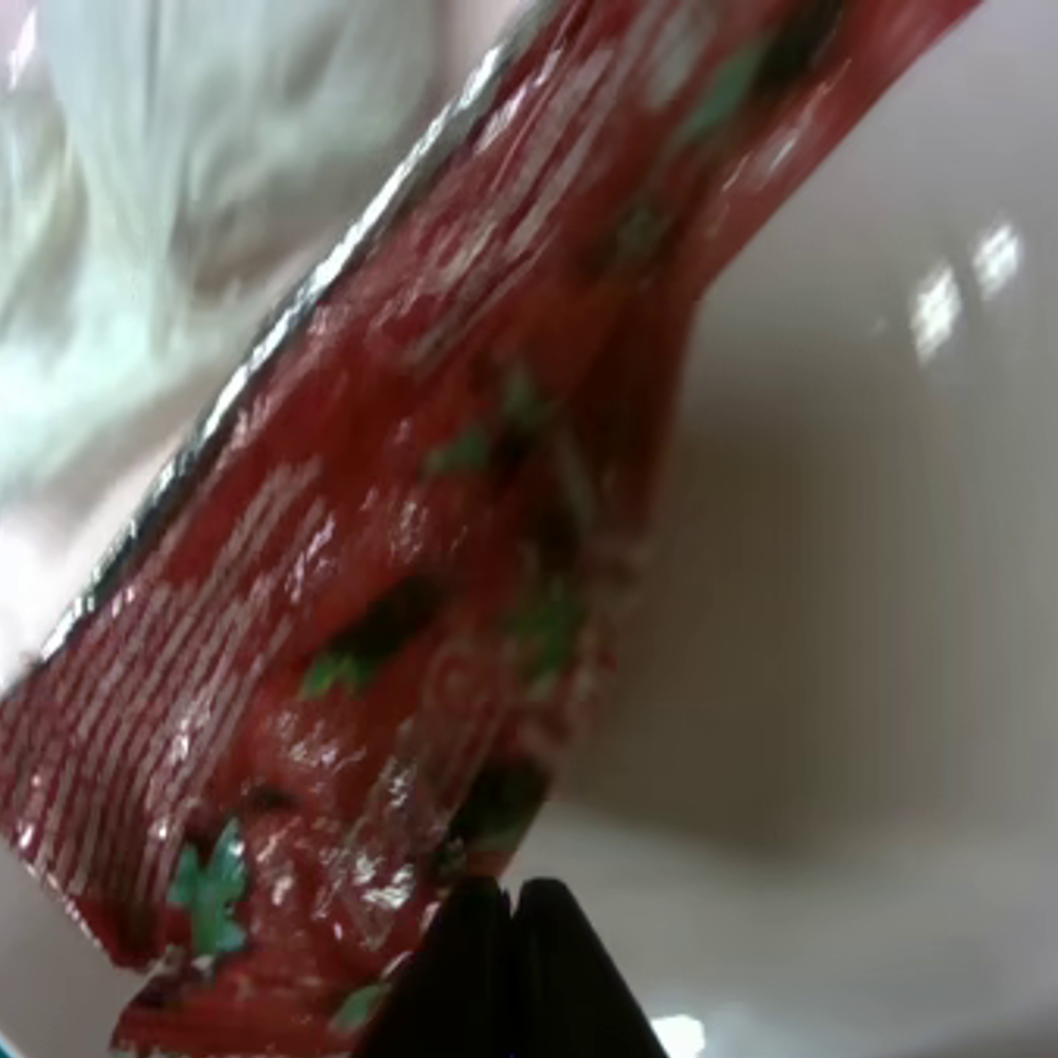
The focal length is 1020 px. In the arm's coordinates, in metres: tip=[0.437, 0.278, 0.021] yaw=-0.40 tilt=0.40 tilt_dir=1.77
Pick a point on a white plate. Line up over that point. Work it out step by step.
White plate: at (1028, 834)
Spot straight below the gripper: (546, 855)
Gap right in the image ≈ 0.049 m
Gap up in the image ≈ 0.007 m
Image right, in the arm's axes = (cos(yaw), sin(yaw)) = (cos(-0.40), sin(-0.40)) = (0.921, -0.389)
Image up, in the arm's axes = (-sin(yaw), cos(yaw)) = (0.389, 0.921)
Move = gap right * image right + gap up * image up = 0.049 * (0.921, -0.389) + 0.007 * (0.389, 0.921) = (0.048, -0.013) m
Target = tip + move = (0.437, 0.278) + (0.048, -0.013) = (0.485, 0.265) m
Length of the move = sqrt(0.048^2 + (-0.013)^2) = 0.050 m
Lined up already (within 0.02 m)? 0.050 >= 0.02, so no
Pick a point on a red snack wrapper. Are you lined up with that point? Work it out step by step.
Red snack wrapper: at (277, 740)
Spot straight below the gripper: (546, 855)
Gap right in the image ≈ -0.021 m
Gap up in the image ≈ 0.017 m
Image right, in the arm's axes = (cos(yaw), sin(yaw)) = (cos(-0.40), sin(-0.40)) = (0.921, -0.389)
Image up, in the arm's axes = (-sin(yaw), cos(yaw)) = (0.389, 0.921)
Move = gap right * image right + gap up * image up = -0.021 * (0.921, -0.389) + 0.017 * (0.389, 0.921) = (-0.013, 0.024) m
Target = tip + move = (0.437, 0.278) + (-0.013, 0.024) = (0.424, 0.302) m
Length of the move = sqrt((-0.013)^2 + 0.024^2) = 0.027 m
Lined up (within 0.02 m)? 0.027 >= 0.02, so no
